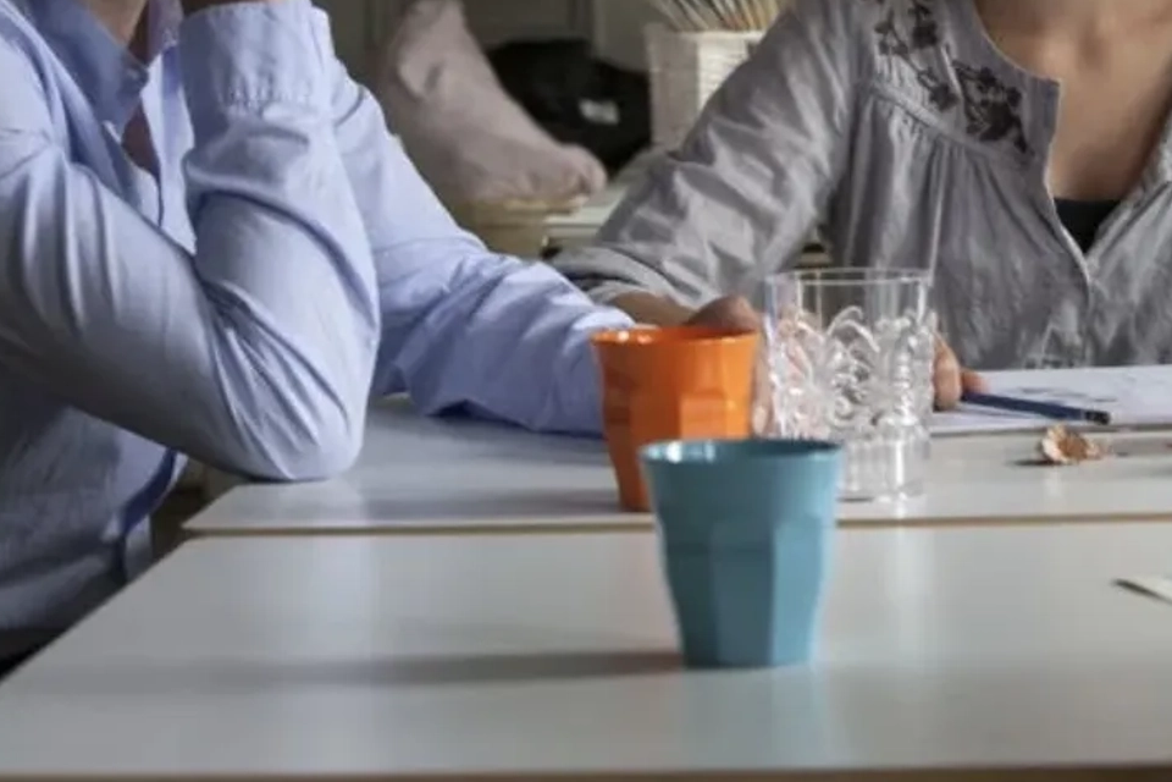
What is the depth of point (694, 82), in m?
4.47
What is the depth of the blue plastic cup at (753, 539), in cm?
223.8
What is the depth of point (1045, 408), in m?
2.79
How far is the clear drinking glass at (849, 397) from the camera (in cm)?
259.2
